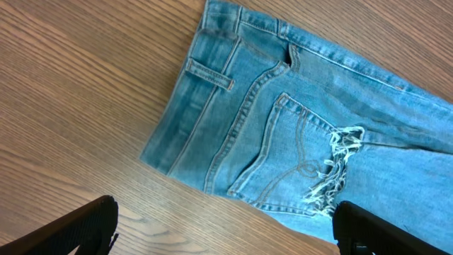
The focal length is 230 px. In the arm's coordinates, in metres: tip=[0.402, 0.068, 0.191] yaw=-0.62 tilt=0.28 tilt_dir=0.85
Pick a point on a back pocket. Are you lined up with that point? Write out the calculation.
Back pocket: pixel (284, 163)
Where the gripper would land: (222, 127)
Error right in the picture ≈ 0.077 m
Error up in the picture ≈ -0.043 m
Picture right, in the arm's axes = (cos(yaw), sin(yaw)) = (cos(-0.62), sin(-0.62)) = (0.814, -0.581)
Picture up, in the arm's axes = (-sin(yaw), cos(yaw)) = (0.581, 0.814)
Move = error right * picture right + error up * picture up = 0.077 * (0.814, -0.581) + (-0.043) * (0.581, 0.814) = (0.038, -0.080) m
New position = tip + move = (0.402, 0.068) + (0.038, -0.080) = (0.440, -0.012) m
Length of the move = sqrt(0.038^2 + (-0.080)^2) = 0.089 m
Lined up (within 0.02 m)? 0.089 >= 0.02, so no
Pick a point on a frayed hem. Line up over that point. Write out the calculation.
Frayed hem: pixel (333, 170)
Where the gripper would land: (222, 127)
Error right in the picture ≈ 0.143 m
Error up in the picture ≈ -0.054 m
Picture right, in the arm's axes = (cos(yaw), sin(yaw)) = (cos(-0.62), sin(-0.62)) = (0.814, -0.581)
Picture up, in the arm's axes = (-sin(yaw), cos(yaw)) = (0.581, 0.814)
Move = error right * picture right + error up * picture up = 0.143 * (0.814, -0.581) + (-0.054) * (0.581, 0.814) = (0.085, -0.127) m
New position = tip + move = (0.402, 0.068) + (0.085, -0.127) = (0.487, -0.059) m
Length of the move = sqrt(0.085^2 + (-0.127)^2) = 0.153 m
Lined up already (within 0.02 m)? 0.153 >= 0.02, so no
